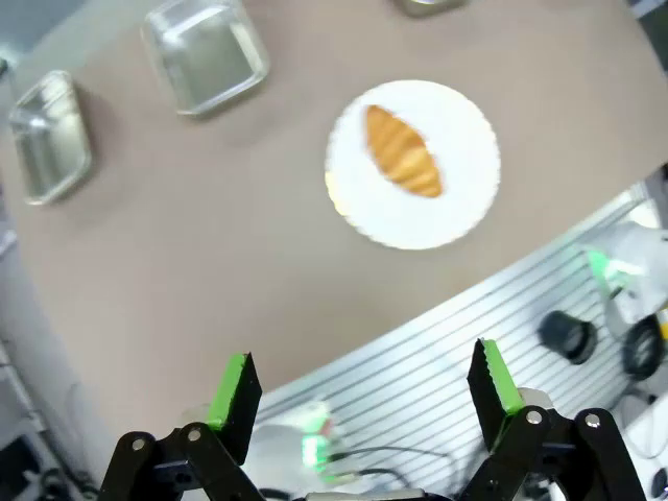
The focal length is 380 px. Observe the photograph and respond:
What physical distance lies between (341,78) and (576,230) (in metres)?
0.539

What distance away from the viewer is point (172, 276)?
491mm

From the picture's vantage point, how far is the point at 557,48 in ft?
1.557

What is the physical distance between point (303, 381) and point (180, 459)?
1.928ft

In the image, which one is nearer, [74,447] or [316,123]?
[316,123]

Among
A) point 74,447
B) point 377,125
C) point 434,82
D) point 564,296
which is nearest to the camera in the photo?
point 377,125

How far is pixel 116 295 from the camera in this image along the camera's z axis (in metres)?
0.490

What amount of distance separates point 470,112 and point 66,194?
1.989 feet

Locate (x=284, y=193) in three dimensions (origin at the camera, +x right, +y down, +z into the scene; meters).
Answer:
(-0.065, -0.082, 0.487)

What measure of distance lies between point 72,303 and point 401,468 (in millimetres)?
675

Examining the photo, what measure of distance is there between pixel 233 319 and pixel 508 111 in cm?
49.2

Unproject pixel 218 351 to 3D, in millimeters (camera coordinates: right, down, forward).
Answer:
(-161, 133, 502)

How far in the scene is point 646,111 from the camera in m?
0.485

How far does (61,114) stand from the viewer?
18.17 inches

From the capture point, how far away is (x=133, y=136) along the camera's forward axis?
47.3cm

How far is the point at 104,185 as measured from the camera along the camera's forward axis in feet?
1.566

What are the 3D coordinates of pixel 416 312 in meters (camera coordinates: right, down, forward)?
(0.114, 0.077, 0.507)

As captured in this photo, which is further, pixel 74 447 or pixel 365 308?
pixel 74 447

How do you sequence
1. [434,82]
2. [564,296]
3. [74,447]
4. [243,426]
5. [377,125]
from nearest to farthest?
[243,426]
[377,125]
[434,82]
[564,296]
[74,447]

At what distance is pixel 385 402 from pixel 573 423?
24.53 inches

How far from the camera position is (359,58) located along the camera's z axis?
0.475 metres

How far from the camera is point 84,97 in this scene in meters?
0.461

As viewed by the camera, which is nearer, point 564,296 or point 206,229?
point 206,229
